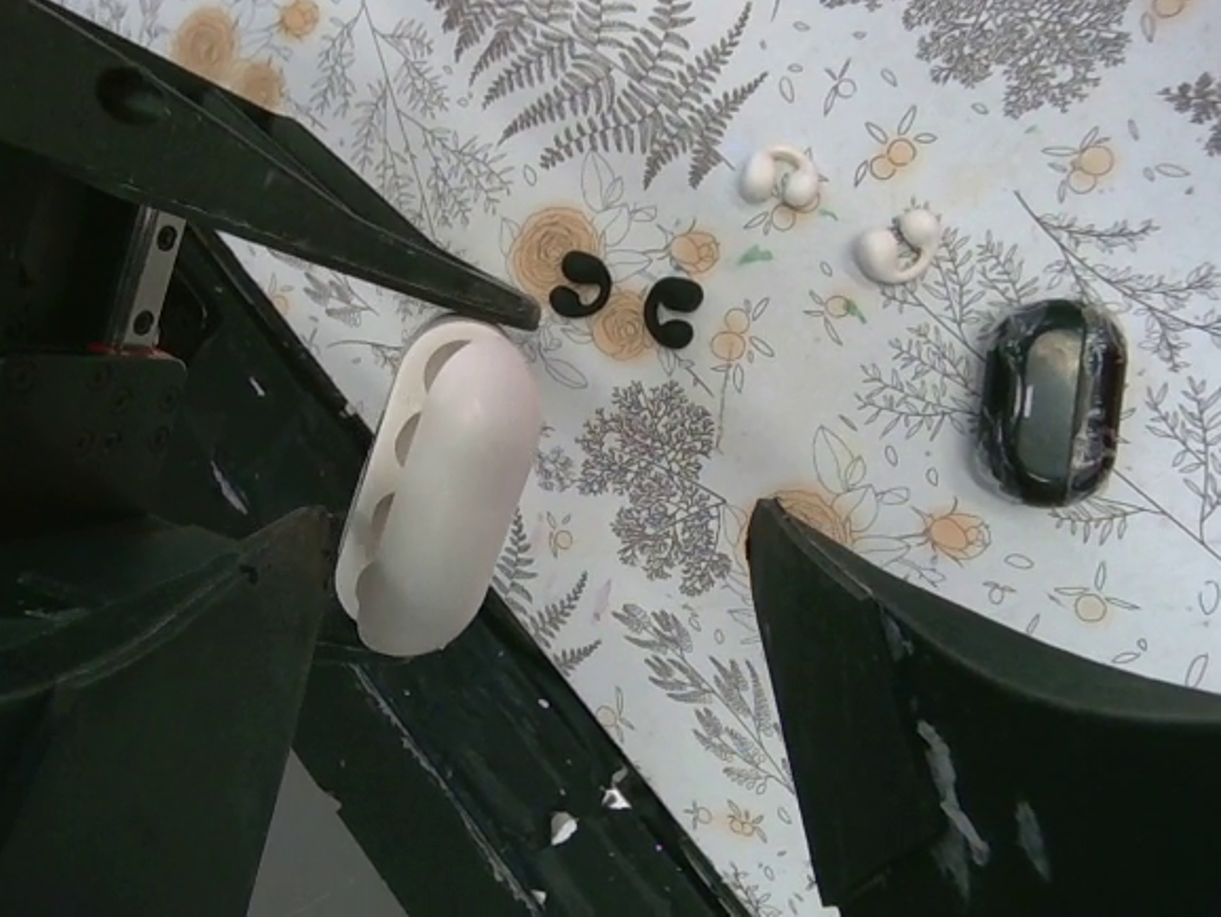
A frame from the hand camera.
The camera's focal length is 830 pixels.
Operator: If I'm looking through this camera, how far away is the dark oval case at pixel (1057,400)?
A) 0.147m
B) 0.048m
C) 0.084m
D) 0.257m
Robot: D) 0.257m
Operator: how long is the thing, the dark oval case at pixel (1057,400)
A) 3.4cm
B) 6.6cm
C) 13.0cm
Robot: B) 6.6cm
